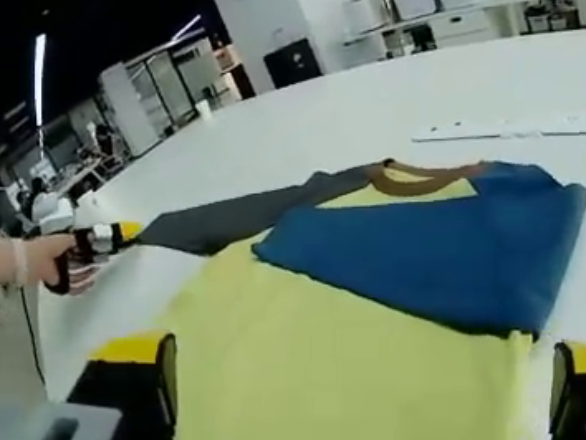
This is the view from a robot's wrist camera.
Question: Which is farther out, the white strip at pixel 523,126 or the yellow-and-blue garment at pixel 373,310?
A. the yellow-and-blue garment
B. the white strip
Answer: B.

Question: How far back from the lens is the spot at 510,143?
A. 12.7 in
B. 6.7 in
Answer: A.

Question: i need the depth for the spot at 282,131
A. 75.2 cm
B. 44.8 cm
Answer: A.

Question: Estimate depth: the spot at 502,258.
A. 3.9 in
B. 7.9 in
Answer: B.

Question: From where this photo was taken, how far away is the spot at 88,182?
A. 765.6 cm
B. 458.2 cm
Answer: B.

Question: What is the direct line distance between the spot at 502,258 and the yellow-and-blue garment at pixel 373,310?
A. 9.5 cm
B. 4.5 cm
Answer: A.

